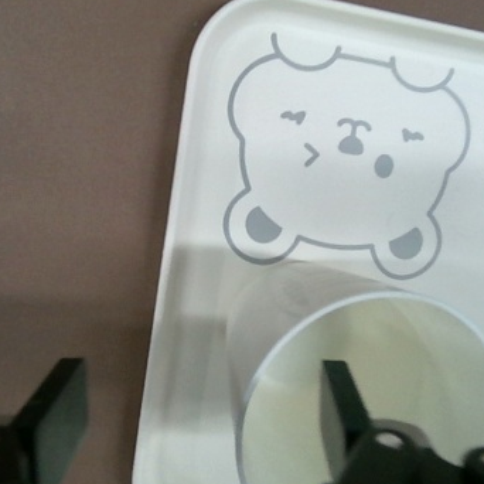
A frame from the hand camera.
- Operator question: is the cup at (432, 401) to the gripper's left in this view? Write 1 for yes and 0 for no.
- 0
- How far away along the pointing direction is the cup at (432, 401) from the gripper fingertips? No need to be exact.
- Close to 2 cm.
